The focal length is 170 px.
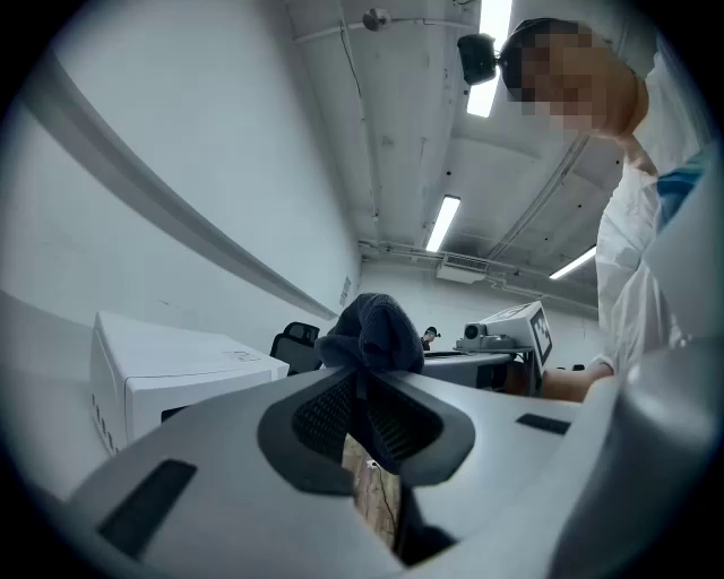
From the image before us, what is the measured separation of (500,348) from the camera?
0.138 meters

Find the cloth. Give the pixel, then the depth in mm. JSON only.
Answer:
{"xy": [373, 334], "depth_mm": 89}

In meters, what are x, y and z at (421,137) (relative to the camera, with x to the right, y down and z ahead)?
(0.680, -1.736, 1.530)

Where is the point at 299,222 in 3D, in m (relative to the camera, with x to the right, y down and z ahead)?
(-0.611, -0.640, 1.544)

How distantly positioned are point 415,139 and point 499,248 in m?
2.618

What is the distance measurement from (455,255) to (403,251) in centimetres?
102.5

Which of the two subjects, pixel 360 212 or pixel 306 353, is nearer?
pixel 306 353

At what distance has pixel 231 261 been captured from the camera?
3.451 feet

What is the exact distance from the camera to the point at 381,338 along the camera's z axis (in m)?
0.090

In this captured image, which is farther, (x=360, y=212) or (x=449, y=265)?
(x=449, y=265)

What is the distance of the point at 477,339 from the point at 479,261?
3731 millimetres

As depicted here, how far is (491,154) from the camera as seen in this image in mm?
1479

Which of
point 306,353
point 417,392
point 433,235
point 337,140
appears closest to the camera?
point 417,392

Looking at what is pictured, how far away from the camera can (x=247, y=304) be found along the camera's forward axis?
1.251 metres

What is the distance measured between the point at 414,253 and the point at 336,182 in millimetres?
2036

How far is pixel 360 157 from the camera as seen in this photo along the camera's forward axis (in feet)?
6.057

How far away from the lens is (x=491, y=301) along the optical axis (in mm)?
3432

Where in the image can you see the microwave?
(171, 369)

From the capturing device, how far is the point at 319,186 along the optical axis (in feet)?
5.637
